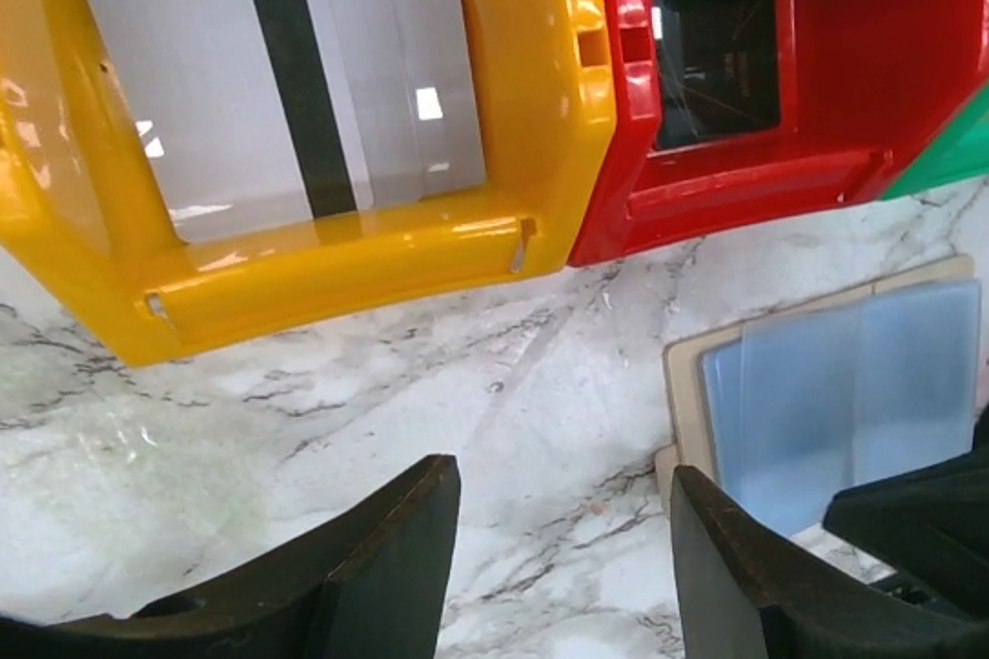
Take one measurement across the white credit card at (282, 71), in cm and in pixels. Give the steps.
True size ≈ 8.9 cm
Edge pixels: (126, 96), (466, 42)
Size in the image = sqrt((466 - 126)^2 + (96 - 42)^2) = 344 px
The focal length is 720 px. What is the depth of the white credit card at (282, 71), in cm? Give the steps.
Depth = focal length * true size / size in the image = 720 * 8.9 / 344 = 18.6 cm
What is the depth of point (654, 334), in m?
0.272
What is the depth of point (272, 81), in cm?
18.6
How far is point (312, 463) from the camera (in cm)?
23.3
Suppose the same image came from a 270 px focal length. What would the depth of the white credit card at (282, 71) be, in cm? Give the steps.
Depth = focal length * true size / size in the image = 270 * 8.9 / 344 = 7.0 cm
